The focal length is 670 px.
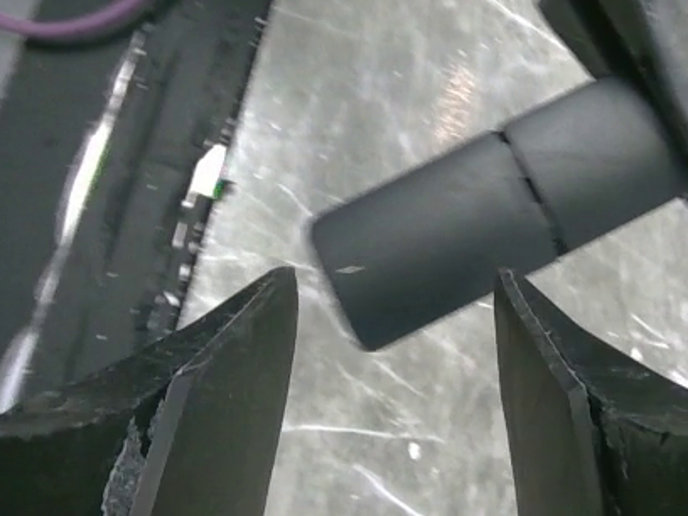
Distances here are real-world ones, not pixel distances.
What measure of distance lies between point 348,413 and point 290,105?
174mm

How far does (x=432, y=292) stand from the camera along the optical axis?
16.8 centimetres

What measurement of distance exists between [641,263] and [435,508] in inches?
7.32

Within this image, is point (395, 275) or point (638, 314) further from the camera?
point (638, 314)

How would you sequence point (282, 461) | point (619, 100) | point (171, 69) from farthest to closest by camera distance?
1. point (171, 69)
2. point (282, 461)
3. point (619, 100)

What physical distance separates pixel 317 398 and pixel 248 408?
0.248 metres

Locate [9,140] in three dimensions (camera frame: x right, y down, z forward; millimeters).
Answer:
(-172, -61, 357)

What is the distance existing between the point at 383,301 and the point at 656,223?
29.3 centimetres

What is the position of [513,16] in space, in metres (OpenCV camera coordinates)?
(0.108, -0.155, 0.405)

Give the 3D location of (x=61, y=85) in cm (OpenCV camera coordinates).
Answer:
(-15.0, -9.3, 36.4)

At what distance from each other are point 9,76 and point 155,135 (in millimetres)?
81

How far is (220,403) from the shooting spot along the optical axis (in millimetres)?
98

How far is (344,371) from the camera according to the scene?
36.0 centimetres

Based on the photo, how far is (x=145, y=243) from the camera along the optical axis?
359 millimetres

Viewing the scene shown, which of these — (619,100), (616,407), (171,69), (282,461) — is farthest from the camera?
(171,69)

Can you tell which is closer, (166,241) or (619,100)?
(619,100)

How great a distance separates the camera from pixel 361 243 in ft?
0.546

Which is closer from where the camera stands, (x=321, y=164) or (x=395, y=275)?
(x=395, y=275)

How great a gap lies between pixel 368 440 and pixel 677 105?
252 millimetres

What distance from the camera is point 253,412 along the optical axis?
11.6cm

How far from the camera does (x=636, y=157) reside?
0.525ft

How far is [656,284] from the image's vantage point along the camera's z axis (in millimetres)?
387

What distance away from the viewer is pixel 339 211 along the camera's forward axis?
17.2 cm
